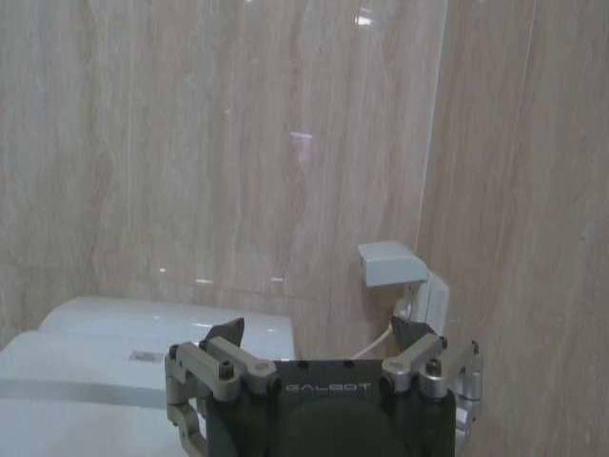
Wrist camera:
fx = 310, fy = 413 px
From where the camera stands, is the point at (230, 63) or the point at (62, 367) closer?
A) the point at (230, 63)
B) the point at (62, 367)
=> B
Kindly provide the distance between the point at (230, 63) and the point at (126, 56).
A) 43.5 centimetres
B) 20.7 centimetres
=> B
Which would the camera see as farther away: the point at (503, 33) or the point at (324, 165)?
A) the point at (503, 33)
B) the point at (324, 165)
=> B
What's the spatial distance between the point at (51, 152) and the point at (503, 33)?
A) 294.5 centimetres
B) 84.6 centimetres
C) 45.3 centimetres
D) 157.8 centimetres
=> B
